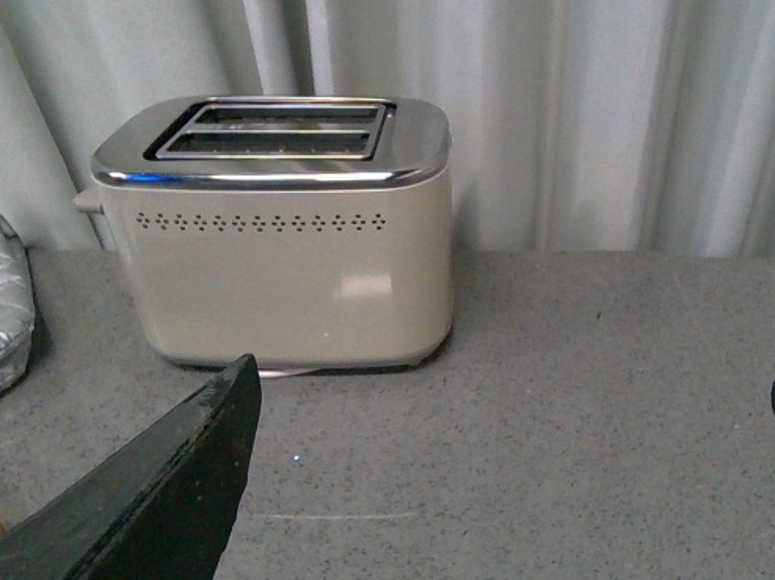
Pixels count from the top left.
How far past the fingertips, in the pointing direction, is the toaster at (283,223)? That'd be 29.3 centimeters.
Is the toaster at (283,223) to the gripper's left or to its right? That's left.
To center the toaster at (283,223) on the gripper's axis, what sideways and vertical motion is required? It's 12.4 centimeters to the left and 13.7 centimeters down in the gripper's frame.
